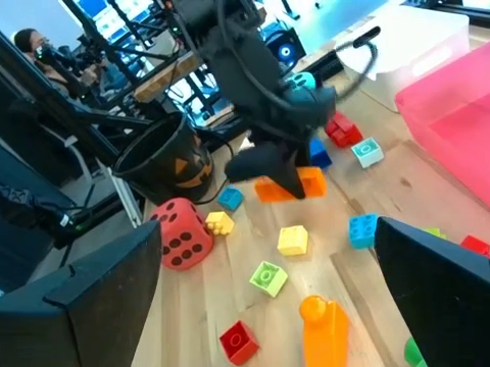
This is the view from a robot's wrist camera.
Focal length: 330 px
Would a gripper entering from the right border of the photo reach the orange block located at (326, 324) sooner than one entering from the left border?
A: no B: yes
B: yes
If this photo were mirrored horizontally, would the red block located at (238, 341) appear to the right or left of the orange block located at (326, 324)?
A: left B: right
B: right
